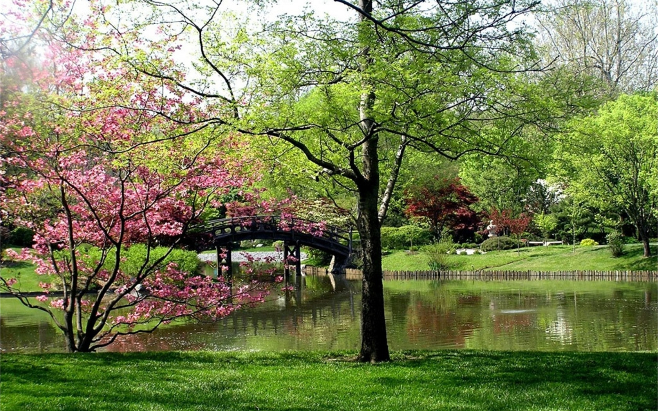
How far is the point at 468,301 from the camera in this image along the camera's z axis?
18.6 meters

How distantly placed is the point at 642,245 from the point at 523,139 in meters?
22.1

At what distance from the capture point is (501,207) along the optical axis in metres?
32.5

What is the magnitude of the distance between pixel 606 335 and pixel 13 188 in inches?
453

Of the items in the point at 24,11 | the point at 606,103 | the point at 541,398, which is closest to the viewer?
the point at 541,398

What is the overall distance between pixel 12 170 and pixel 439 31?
30.3 ft

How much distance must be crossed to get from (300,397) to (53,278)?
1507 centimetres

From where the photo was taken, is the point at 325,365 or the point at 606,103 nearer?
the point at 325,365

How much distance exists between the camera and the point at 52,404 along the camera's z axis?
5.60m

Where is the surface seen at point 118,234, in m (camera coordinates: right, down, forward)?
(-4.06, 0.56, 11.75)

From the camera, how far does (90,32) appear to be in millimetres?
7102

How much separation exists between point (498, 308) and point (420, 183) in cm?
1500

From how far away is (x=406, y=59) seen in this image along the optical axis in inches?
285

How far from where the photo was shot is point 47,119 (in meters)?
8.62

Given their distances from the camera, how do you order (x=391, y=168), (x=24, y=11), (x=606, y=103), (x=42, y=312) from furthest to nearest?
(x=606, y=103), (x=42, y=312), (x=391, y=168), (x=24, y=11)

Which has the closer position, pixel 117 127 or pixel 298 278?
pixel 117 127

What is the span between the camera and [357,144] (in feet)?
24.8

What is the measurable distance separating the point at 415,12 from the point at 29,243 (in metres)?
23.2

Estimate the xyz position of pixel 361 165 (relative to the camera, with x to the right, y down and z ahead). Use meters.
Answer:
(0.58, -0.72, 10.86)

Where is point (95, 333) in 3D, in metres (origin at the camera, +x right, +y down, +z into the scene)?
(-3.68, 2.02, 9.59)

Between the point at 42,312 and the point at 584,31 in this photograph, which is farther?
the point at 584,31

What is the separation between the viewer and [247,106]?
287 inches

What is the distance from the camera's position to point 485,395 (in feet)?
19.7
